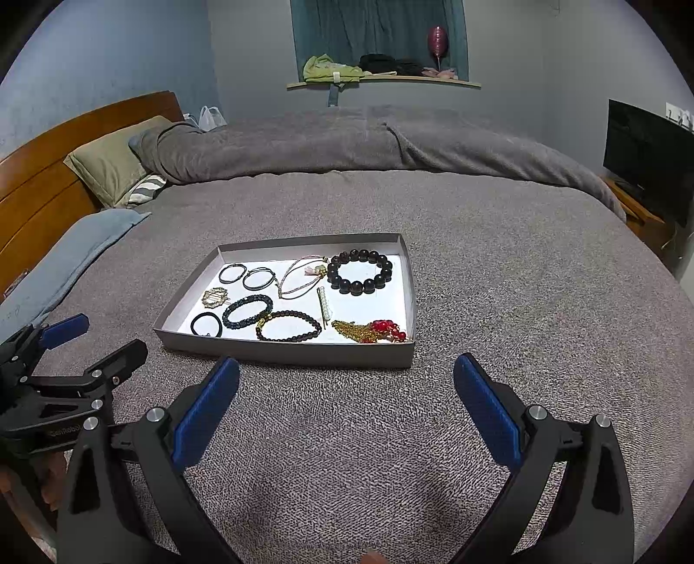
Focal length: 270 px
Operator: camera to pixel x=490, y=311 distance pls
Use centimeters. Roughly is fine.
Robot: 26 cm
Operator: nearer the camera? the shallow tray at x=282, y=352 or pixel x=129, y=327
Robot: The shallow tray at x=282, y=352
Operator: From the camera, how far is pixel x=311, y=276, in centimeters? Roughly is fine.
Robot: 36 cm
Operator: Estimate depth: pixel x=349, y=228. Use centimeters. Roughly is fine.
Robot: 45 cm
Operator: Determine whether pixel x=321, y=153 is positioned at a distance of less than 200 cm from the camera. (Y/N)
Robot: Y
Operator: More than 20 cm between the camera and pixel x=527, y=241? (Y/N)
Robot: Y
